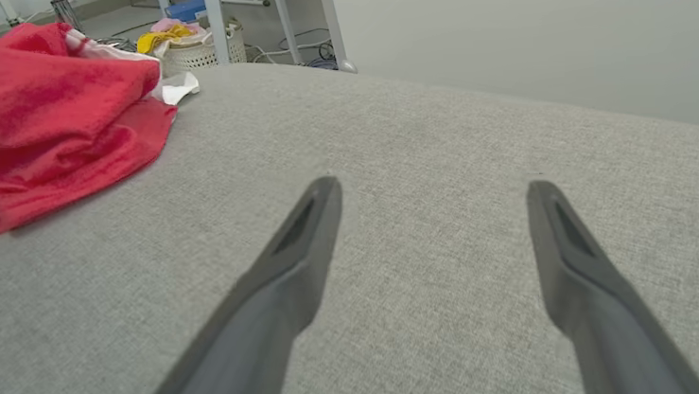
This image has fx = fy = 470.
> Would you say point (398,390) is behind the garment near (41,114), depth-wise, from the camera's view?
Nope
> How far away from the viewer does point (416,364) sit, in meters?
Approx. 0.179 meters
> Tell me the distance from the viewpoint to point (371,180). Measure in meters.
Approx. 0.278 meters
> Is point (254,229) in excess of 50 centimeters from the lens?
Nope
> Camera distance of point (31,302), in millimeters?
Approx. 268 millimeters
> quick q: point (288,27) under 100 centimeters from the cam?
Nope
